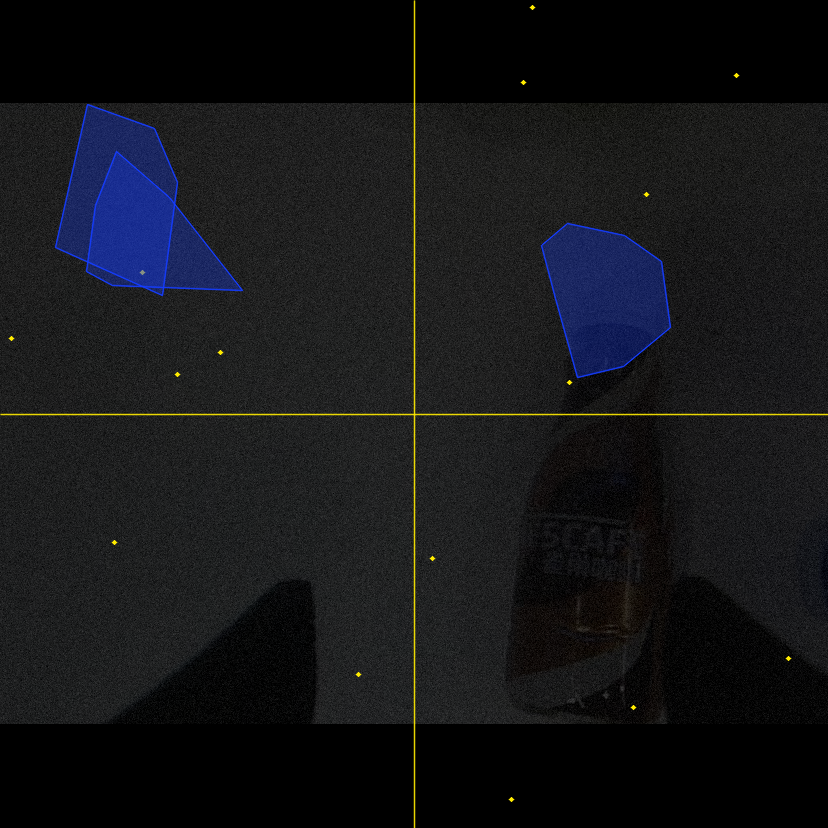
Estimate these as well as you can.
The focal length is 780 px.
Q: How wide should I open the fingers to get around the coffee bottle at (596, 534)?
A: 0.052 metres
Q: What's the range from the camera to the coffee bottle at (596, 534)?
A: 0.273 metres
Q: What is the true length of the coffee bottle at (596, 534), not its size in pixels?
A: 0.161 metres
